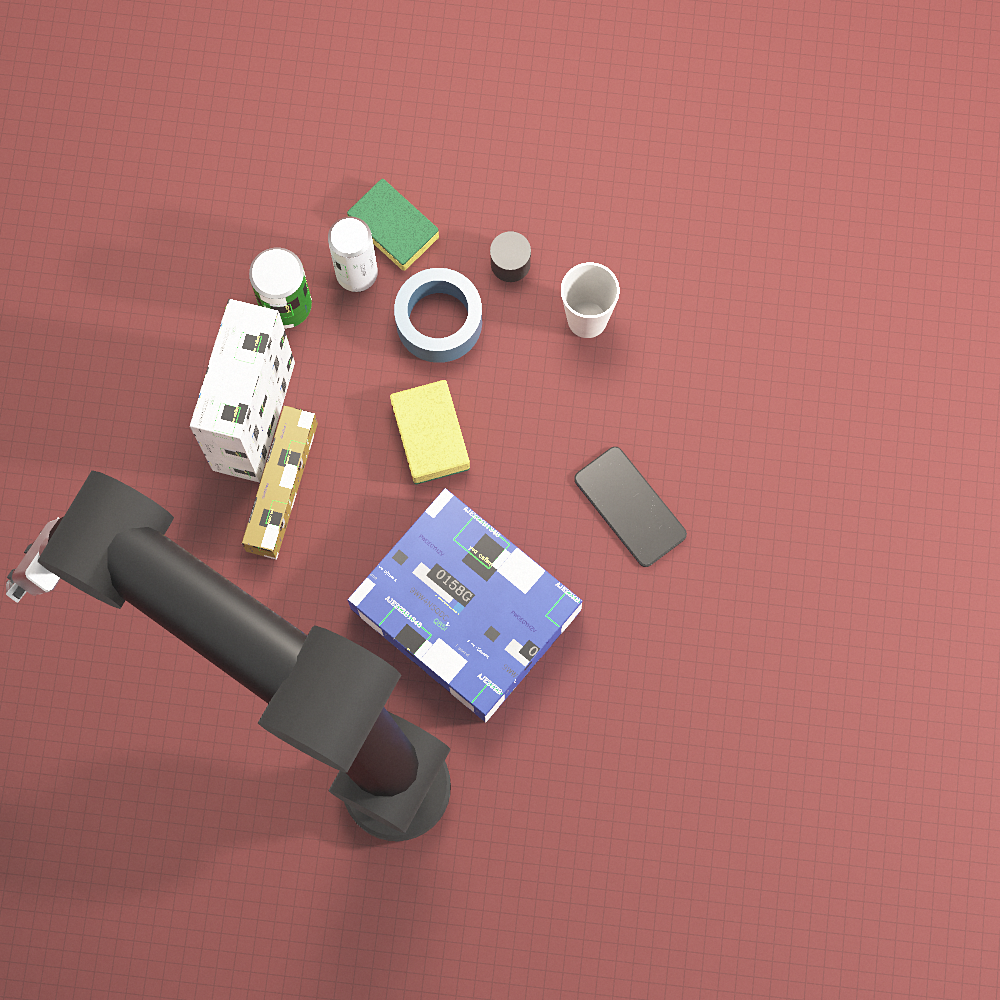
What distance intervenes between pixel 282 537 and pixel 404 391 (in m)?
0.234

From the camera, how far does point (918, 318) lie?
9.315ft

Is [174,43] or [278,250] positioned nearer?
[278,250]

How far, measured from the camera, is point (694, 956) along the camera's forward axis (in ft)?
8.698

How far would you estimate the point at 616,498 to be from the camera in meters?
2.777

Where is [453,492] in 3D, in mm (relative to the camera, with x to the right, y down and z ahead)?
(-58, -9, 2789)

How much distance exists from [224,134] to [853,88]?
0.815 meters

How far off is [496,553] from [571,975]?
0.505 metres

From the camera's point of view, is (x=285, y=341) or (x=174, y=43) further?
(x=174, y=43)

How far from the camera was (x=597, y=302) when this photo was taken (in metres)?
2.836

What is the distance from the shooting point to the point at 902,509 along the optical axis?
2780 mm

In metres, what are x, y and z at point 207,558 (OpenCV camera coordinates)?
(-0.360, 0.072, 2.771)

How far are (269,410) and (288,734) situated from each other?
711 millimetres

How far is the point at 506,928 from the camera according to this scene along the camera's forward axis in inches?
104.74

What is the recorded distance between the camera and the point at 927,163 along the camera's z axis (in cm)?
288.9

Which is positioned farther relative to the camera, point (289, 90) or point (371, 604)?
point (289, 90)

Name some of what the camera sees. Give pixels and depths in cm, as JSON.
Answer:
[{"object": "can", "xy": [353, 254], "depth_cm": 272.4}, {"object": "cup", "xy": [589, 298], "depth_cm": 283.3}]

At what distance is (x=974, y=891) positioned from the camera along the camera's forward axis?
2667 mm
